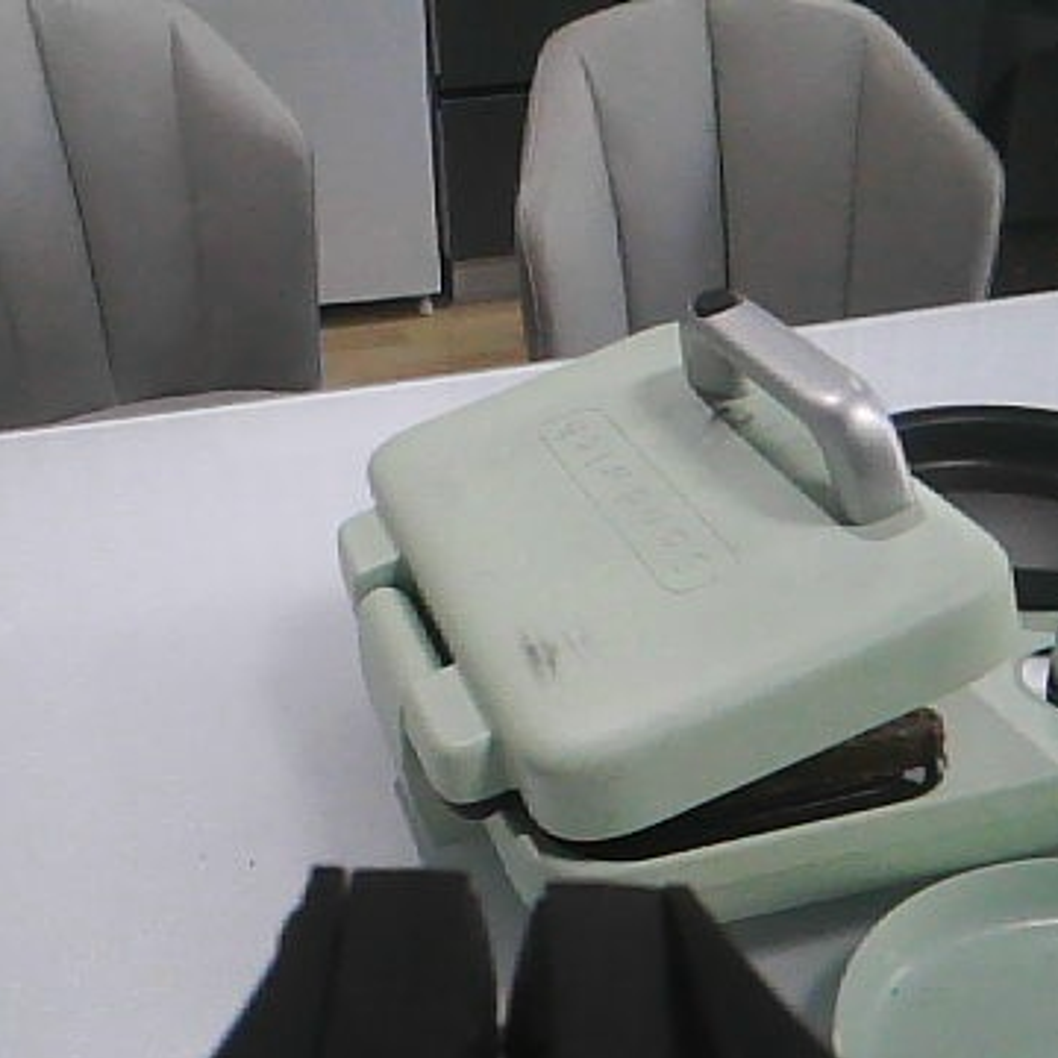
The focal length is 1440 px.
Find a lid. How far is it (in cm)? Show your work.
Position in the image: (680, 586)
Edge pixels: (389, 690), (902, 463)
Span in the image = √((902 - 389)² + (690 - 463)²) = 561 px
Physical span ≈ 18.3 cm
Depth = focal length × physical span / span in the image = 1440 × 18.3 / 561 = 47.0 cm
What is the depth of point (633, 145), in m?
1.404
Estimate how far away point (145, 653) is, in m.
0.666
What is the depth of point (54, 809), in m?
0.566
